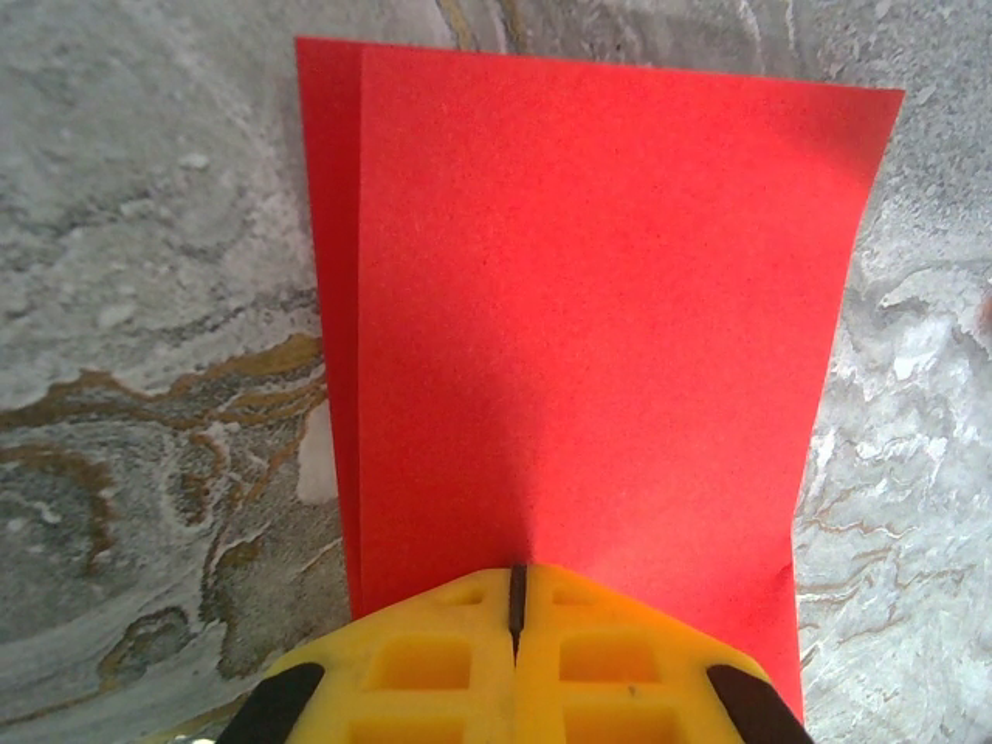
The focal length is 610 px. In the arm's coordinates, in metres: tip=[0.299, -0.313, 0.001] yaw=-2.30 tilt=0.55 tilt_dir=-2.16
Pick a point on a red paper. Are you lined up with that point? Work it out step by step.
Red paper: pixel (583, 262)
Spot straight below the gripper: (510, 599)
Error right in the picture ≈ 0.010 m
Error up in the picture ≈ 0.050 m
Picture right, in the arm's axes = (cos(yaw), sin(yaw)) = (cos(-2.30), sin(-2.30)) = (-0.666, -0.746)
Picture up, in the arm's axes = (-sin(yaw), cos(yaw)) = (0.746, -0.666)
Move = error right × picture right + error up × picture up = 0.010 × (-0.666, -0.746) + 0.050 × (0.746, -0.666) = (0.031, -0.041) m
Target = tip + move = (0.299, -0.313) + (0.031, -0.041) = (0.330, -0.354) m
Length of the move = √(0.031² + (-0.041)²) = 0.051 m
Lined up (within 0.02 m)? 0.051 ≥ 0.02, so no
